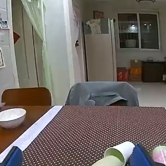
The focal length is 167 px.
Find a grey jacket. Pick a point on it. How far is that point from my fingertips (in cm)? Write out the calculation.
Where the fingertips would meet: at (75, 147), depth ≈ 13.1 cm
Grey jacket: at (102, 93), depth ≈ 119.2 cm
Forward = object depth − fingertip depth = 119.2 − 13.1 = 106.1 cm
Right of the fingertips ≈ 18.9 cm
Down from the fingertips ≈ -10.9 cm
Straight-line distance = √(forward² + right² + down²) = √(106.1² + 18.9² + (-10.9)²) = 108.3 cm
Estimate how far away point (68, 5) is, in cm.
233.8
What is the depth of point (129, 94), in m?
1.14
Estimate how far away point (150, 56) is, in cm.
474.0
